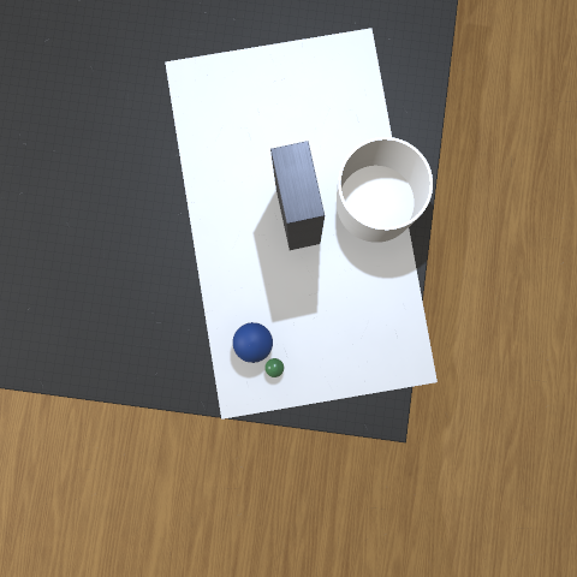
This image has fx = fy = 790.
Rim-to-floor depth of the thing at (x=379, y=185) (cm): 12.3
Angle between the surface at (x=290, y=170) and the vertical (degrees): 90
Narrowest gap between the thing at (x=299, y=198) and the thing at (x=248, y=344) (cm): 11.5
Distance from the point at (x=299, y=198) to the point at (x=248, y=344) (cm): 24.5
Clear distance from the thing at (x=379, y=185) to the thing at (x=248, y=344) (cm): 18.3
